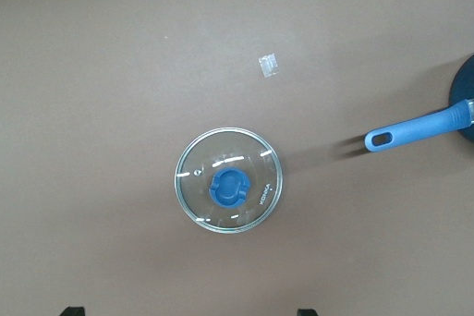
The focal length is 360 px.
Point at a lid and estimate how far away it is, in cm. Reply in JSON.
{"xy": [228, 181], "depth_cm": 51.5}
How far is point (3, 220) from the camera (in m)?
0.581
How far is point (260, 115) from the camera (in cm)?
55.6
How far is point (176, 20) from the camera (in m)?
0.530
